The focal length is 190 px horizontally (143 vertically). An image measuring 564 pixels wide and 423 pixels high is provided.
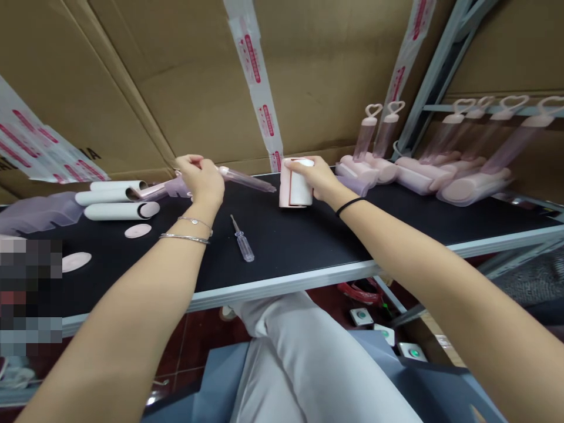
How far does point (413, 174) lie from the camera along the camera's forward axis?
1.235 ft

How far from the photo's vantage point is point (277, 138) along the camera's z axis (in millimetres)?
463

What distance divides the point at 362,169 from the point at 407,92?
0.30m

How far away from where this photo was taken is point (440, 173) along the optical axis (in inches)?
13.51

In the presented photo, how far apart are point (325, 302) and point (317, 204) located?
37.24 inches

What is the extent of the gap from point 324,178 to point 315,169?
0.03 m

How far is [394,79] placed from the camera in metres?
0.41

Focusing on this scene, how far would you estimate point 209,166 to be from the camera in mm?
268

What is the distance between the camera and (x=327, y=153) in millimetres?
525

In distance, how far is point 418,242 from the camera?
0.672 ft

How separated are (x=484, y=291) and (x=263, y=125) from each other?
49.3cm

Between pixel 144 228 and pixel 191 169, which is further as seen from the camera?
pixel 144 228

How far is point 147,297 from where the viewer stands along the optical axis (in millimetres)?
157

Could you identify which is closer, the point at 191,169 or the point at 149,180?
the point at 191,169

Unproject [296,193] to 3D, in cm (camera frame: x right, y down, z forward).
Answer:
(2.5, -4.2, 32.4)

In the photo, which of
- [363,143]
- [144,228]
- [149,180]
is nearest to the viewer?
[144,228]

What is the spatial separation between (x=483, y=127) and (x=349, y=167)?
0.24m

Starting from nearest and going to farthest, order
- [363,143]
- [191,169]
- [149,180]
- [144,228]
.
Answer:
[191,169] → [144,228] → [363,143] → [149,180]

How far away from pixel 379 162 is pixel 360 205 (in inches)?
8.58

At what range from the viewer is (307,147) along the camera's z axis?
497mm

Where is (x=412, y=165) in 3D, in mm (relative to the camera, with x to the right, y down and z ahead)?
(263, -125, 386)

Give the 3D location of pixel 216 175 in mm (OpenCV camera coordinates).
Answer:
(-96, -70, 266)
